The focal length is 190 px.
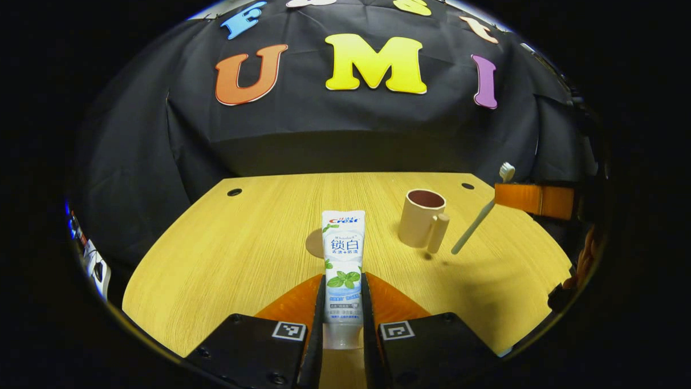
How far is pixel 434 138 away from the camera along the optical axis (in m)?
0.537

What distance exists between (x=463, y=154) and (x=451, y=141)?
0.281ft

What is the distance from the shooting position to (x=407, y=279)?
0.738 ft

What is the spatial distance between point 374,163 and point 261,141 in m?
0.375

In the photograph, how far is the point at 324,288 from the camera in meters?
0.117

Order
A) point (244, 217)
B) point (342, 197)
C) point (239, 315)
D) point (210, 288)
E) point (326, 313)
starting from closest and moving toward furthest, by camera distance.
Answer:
point (239, 315), point (326, 313), point (210, 288), point (244, 217), point (342, 197)

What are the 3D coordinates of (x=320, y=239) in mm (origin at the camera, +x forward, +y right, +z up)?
(304, -45, -89)

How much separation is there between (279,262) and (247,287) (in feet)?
0.236

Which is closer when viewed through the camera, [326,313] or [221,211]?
[326,313]

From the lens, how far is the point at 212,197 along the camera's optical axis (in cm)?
43.9

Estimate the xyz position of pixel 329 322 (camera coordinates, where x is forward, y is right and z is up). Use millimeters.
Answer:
(96, -11, -101)

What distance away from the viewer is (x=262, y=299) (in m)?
0.189

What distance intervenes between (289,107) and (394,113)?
0.329 m

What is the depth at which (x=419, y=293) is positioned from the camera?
0.658 ft

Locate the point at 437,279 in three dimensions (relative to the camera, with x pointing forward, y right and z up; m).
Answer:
(0.218, 0.139, -0.143)

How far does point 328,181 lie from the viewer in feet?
1.698

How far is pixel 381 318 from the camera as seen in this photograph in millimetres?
75

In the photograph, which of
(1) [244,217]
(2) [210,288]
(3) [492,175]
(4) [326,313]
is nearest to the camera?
(4) [326,313]

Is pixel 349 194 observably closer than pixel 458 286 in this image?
No

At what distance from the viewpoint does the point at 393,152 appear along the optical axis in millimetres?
554

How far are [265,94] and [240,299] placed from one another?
2.041 feet

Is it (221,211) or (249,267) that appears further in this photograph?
(221,211)

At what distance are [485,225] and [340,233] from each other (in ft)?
1.247
